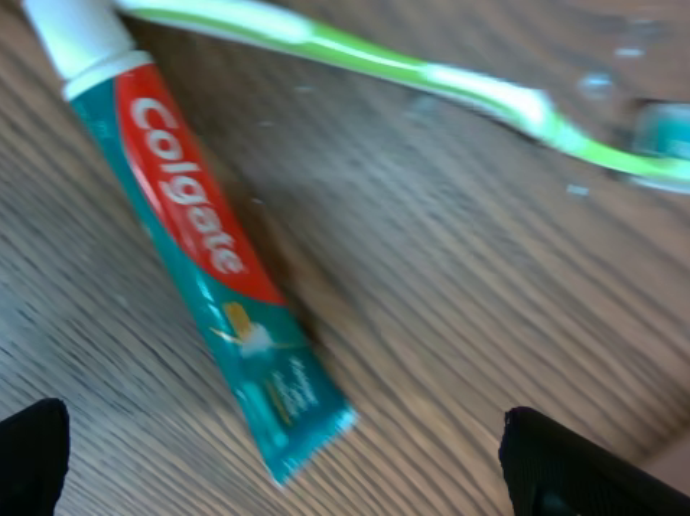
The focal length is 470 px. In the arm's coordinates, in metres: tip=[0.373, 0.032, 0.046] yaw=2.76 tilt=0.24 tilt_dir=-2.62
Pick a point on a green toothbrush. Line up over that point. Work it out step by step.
Green toothbrush: at (249, 20)
Spot straight below the gripper: (268, 344)
Gap right in the image ≈ -0.003 m
Gap up in the image ≈ 0.084 m
Image right, in the arm's axes = (cos(yaw), sin(yaw)) = (cos(2.76), sin(2.76)) = (-0.928, 0.372)
Image up, in the arm's axes = (-sin(yaw), cos(yaw)) = (-0.372, -0.928)
Move = gap right · image right + gap up · image up = -0.003 · (-0.928, 0.372) + 0.084 · (-0.372, -0.928) = (-0.028, -0.079) m
Goal = tip + move = (0.373, 0.032) + (-0.028, -0.079) = (0.345, -0.047) m
Length of the move = √((-0.028)² + (-0.079)²) = 0.084 m
Lined up before the move (within 0.02 m)? 0.084 ≥ 0.02, so no
